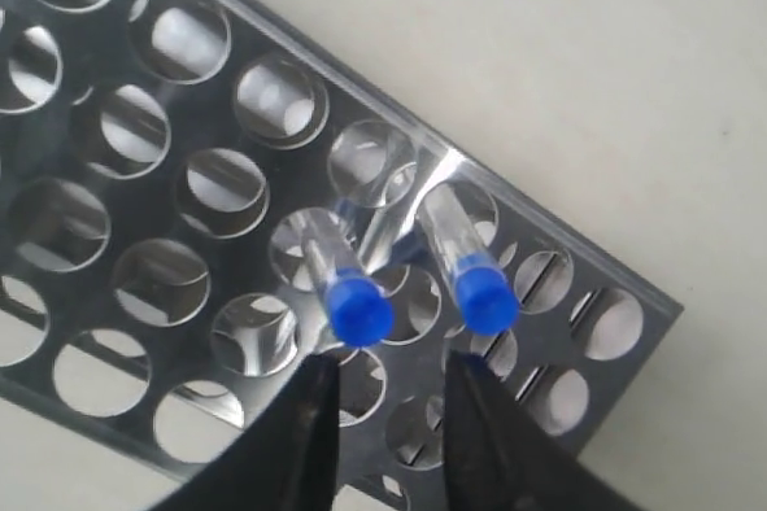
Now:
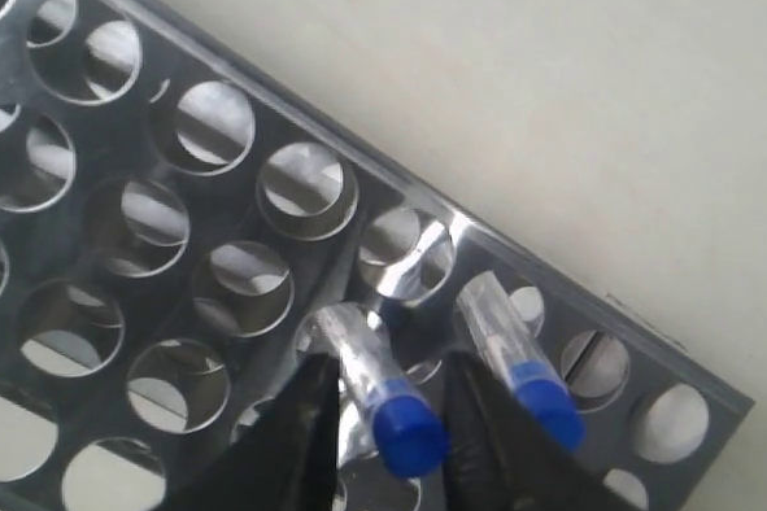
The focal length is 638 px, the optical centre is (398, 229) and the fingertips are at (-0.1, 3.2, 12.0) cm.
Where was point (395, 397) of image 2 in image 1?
[348, 280]
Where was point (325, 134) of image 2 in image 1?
[297, 48]
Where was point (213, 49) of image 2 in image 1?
out of view
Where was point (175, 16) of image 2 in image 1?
out of view
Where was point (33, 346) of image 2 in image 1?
[24, 244]
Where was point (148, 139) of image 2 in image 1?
[130, 48]
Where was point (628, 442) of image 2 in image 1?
[572, 342]
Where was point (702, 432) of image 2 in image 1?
[637, 334]
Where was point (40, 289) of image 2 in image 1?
[30, 187]
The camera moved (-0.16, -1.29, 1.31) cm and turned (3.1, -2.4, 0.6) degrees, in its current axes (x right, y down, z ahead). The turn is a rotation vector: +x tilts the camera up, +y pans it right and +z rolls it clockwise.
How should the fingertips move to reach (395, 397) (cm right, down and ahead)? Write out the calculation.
Same point in image 1: (348, 280)
Lens distortion: small
Without the rotation = (348, 280) rotated by (-3.1, 2.4, -0.6) degrees = (375, 315)
Parallax in y = 315 - 397 = -82 px
Pixels from centre = 315 - 229 = 86 px
Depth = (focal length · move down - pixels from centre · move ahead) / parallax = (638 · (-1.29) - 86 · 1.31) / (-82) = (-823.02 - 112.66) / (-82) = -935.68 / (-82) = 11.4 cm
Right of the camera = (x - centre x) · depth / focal length = (395 - 398) · 11.4 / 638 = -0.1 cm
Down from the camera = (y - centre y) · depth / focal length = (397 - 229) · 11.4 / 638 = 3.0 cm
From the fingertips = (right, down, depth) - fingertips = (-0.1, 3.0, 11.4) - (-0.1, 3.2, 12.0) = (0.0, -0.2, -0.6) cm
Between the fingers? yes
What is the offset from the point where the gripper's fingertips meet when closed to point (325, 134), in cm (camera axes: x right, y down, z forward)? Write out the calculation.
Same point in image 1: (297, 48)
Lens distortion: small
Without the rotation = (297, 48) rotated by (-3.1, 2.4, -0.6) degrees = (324, 87)
Parallax in y = 87 - 134 = -47 px
Pixels from centre = 87 - 229 = -142 px
Depth = (focal length · move down - pixels from centre · move ahead) / parallax = (638 · (-1.29) - (-142) · 1.31) / (-47) = (-823.02 - (-186.02)) / (-47) = -637 / (-47) = 13.6 cm
Right of the camera = (x - centre x) · depth / focal length = (325 - 398) · 13.6 / 638 = -1.6 cm
Down from the camera = (y - centre y) · depth / focal length = (134 - 229) · 13.6 / 638 = -2.0 cm
From the fingertips = (right, down, depth) - fingertips = (-1.6, -2.0, 13.6) - (-0.1, 3.2, 12.0) = (-1.5, -5.2, 1.6) cm
Between the fingers? no
